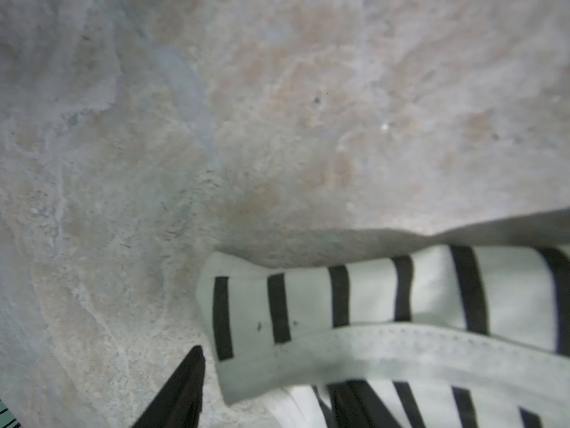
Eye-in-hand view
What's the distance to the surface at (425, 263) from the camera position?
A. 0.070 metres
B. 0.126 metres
A.
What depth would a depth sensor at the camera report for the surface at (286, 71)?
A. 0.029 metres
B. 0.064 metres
B.
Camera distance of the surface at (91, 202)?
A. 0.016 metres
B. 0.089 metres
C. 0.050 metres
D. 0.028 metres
B.
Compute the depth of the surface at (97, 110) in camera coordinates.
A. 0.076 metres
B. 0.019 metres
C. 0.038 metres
A.
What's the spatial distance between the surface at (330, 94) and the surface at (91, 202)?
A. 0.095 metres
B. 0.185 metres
A.
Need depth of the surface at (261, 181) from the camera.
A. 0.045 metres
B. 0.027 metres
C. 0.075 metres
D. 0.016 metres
C.
